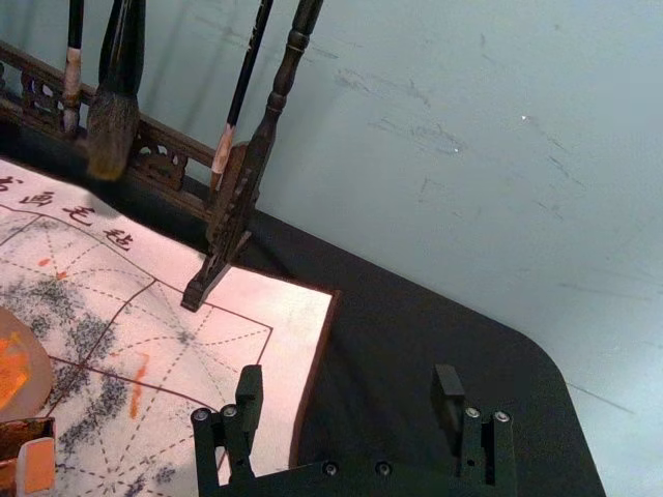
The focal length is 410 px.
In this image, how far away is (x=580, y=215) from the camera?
36.4 cm

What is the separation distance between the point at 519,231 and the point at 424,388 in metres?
0.176

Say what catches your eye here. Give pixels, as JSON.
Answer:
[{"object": "block", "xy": [40, 467]}]

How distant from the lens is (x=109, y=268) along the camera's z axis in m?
0.300

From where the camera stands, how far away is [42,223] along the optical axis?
0.309 meters

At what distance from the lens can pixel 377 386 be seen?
0.306 m

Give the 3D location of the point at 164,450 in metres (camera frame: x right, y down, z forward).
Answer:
(-0.090, 0.110, 0.221)

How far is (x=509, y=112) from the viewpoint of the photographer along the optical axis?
33.8 cm

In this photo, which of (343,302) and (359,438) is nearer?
(359,438)

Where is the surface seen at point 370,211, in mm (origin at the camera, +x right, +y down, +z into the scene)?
(41, -37, 404)

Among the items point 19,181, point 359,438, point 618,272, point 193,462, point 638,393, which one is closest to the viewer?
point 193,462

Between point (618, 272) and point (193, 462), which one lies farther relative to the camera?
point (618, 272)

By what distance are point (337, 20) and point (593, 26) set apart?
0.638ft

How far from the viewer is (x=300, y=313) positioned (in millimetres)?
336

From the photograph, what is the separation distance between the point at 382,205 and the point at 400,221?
0.93 inches

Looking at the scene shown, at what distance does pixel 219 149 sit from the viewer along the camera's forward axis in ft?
0.910

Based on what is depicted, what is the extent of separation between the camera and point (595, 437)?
1.534 ft

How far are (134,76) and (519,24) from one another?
0.928ft
